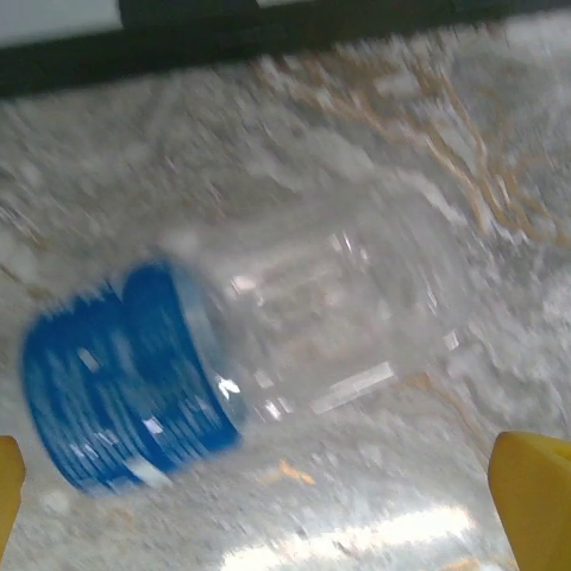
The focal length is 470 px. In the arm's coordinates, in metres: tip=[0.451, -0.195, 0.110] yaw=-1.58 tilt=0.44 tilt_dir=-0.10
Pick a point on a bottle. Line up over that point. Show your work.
Bottle: at (274, 315)
Where the gripper would land: (244, 374)
Offset right in the picture ≈ 0.012 m
Offset up in the picture ≈ 0.022 m
Picture right, in the arm's axes = (cos(yaw), sin(yaw)) = (cos(-1.58), sin(-1.58)) = (-0.009, -1.000)
Picture up, in the arm's axes = (-sin(yaw), cos(yaw)) = (1.000, -0.009)
Move = offset right * picture right + offset up * picture up = 0.012 * (-0.009, -1.000) + 0.022 * (1.000, -0.009) = (0.022, -0.012) m
Target = tip + move = (0.451, -0.195) + (0.022, -0.012) = (0.473, -0.207) m
Length of the move = sqrt(0.022^2 + (-0.012)^2) = 0.025 m
Lined up before moving (within 0.02 m)? 0.025 >= 0.02, so no
